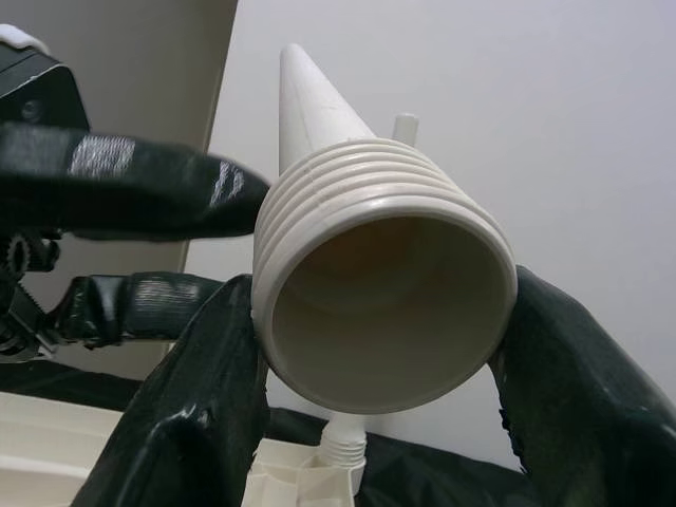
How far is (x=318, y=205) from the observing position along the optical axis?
0.228 ft

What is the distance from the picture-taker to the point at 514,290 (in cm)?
7.4

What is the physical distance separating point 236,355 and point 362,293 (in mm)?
47

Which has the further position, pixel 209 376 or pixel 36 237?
pixel 36 237

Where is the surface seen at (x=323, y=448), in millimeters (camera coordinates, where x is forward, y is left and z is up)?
(457, 16, -213)

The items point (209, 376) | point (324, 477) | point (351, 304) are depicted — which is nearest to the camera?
point (209, 376)

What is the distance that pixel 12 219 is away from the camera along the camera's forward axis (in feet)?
0.337

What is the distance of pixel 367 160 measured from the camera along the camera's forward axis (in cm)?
7.7

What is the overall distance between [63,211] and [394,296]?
0.081 metres

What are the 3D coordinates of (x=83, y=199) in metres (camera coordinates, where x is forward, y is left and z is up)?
(0.099, 0.059, 0.012)

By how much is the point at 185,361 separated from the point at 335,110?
96mm

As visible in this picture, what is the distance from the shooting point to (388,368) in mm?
89

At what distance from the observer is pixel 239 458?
66 millimetres

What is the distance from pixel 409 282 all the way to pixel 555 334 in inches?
1.58

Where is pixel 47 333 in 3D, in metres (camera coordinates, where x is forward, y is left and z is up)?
(0.138, 0.095, -0.027)

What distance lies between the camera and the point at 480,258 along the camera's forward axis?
3.06 inches

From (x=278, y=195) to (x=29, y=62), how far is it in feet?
0.325

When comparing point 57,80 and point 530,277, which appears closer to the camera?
point 530,277

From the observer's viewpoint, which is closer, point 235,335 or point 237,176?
point 235,335

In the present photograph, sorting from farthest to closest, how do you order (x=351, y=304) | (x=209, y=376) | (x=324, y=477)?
(x=324, y=477), (x=351, y=304), (x=209, y=376)

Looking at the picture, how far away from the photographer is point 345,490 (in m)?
0.438

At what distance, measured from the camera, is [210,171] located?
10.8 centimetres

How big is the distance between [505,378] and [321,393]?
1.33 inches
